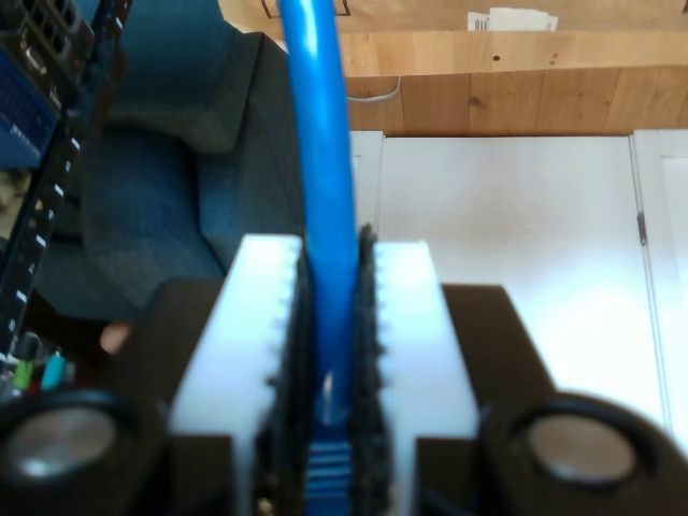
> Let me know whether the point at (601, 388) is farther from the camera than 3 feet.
yes
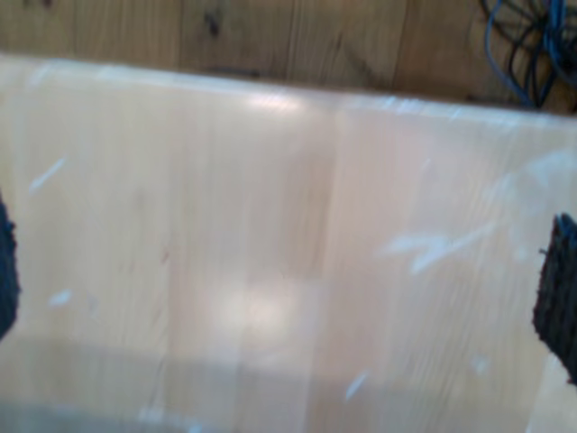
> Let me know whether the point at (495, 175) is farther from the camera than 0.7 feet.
yes
